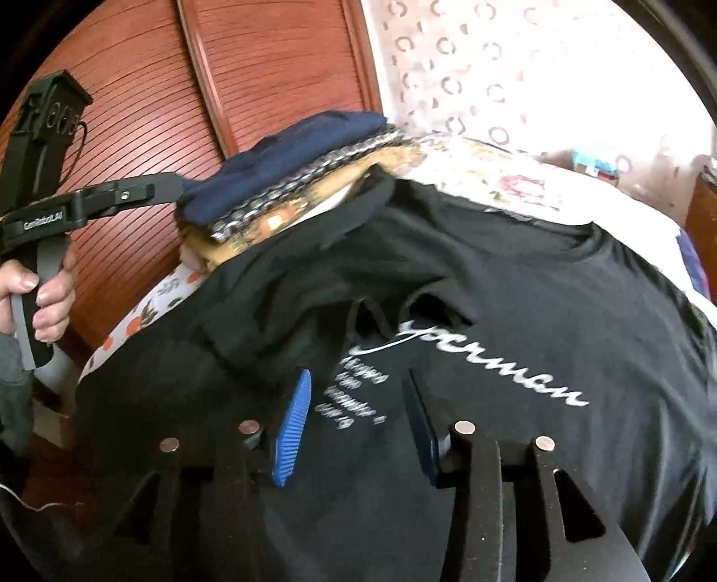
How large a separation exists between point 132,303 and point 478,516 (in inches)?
34.60

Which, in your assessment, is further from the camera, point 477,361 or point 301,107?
point 301,107

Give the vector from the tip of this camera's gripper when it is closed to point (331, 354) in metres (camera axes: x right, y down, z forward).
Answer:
(-0.015, -0.003, 0.071)

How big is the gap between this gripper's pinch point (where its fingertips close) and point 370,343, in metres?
0.07

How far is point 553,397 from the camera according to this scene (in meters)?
0.14

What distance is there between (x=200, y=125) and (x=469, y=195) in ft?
2.84

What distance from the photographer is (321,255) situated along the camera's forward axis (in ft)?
0.91

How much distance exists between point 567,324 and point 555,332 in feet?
0.05

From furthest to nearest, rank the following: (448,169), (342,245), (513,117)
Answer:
(513,117) > (448,169) > (342,245)

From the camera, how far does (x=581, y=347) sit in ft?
0.50

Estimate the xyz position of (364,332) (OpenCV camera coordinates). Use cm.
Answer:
(1.0, 1.8, 21.1)

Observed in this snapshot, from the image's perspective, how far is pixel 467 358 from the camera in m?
0.17

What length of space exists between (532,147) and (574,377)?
1969 millimetres

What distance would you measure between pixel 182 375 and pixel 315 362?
118mm

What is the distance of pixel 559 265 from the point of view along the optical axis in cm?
21.0

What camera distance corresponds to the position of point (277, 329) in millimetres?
226

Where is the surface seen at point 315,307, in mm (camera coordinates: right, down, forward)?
(-29, -1, 232)

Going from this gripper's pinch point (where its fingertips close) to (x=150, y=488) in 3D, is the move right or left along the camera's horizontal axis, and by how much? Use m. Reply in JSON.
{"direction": "left", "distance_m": 0.055}

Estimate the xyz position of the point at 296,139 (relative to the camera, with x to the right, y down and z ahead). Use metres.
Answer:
(-0.071, -0.221, 0.319)

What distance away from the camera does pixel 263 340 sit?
0.22m

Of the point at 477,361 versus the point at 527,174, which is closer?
the point at 477,361

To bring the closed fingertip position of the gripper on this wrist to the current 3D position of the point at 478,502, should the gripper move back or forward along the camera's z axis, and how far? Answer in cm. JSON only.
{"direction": "back", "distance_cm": 8.2}

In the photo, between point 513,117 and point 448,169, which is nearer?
point 448,169

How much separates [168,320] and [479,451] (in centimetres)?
28.8

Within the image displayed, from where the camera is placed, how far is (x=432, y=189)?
32.9 cm

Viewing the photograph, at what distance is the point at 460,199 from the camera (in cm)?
31.0

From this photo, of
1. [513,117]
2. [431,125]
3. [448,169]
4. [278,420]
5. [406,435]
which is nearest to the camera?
[278,420]
